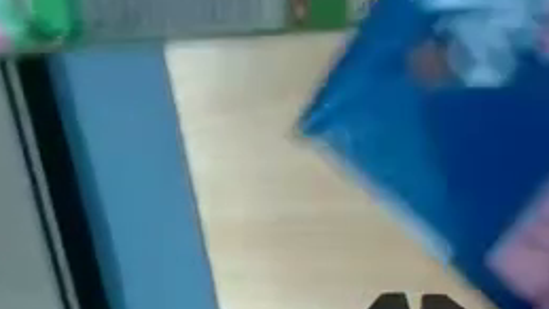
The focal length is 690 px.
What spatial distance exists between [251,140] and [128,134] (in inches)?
4.57

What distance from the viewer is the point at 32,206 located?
1.242 feet

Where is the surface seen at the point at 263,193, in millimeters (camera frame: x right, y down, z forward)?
(-3, 15, 252)

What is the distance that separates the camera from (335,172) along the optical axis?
23.2 cm

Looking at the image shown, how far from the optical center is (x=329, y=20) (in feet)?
0.574

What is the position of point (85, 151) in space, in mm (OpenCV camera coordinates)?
(-96, -1, 368)

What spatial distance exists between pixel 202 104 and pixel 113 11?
14.0 cm

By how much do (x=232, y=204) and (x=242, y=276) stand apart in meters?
0.029

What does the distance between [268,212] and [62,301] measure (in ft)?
0.594

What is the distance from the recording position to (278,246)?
0.831ft

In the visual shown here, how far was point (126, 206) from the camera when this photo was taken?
359 millimetres

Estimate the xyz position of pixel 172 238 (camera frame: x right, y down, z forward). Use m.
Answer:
(-0.049, 0.042, 0.344)

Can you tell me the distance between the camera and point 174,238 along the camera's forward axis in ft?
1.125

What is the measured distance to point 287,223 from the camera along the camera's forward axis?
24.9cm

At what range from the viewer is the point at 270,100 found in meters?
0.241

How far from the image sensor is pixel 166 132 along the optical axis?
33.2 cm
